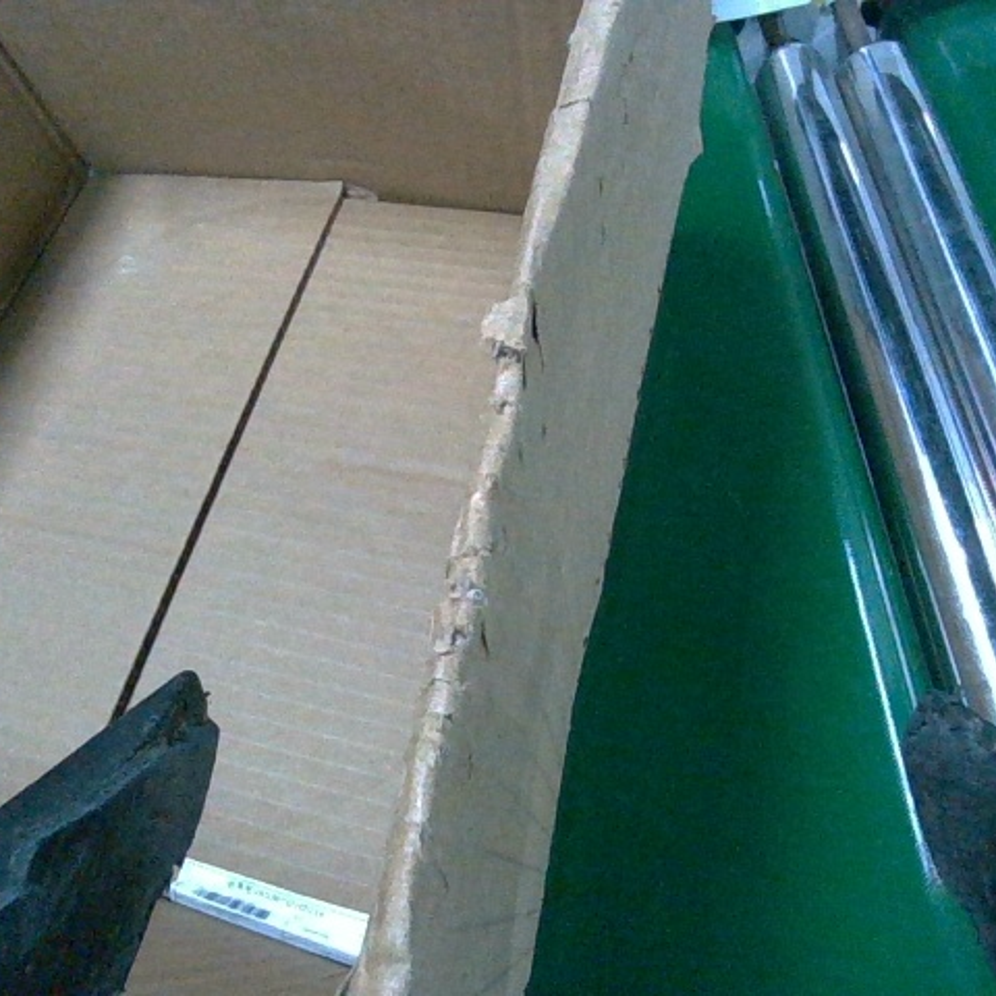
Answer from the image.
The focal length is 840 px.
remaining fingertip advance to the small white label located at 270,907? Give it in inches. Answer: 3.2 in ahead.
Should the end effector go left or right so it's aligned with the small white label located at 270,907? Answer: left
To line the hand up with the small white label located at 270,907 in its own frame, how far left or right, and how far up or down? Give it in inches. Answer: It's 3.0 in to the left and 6.4 in down.
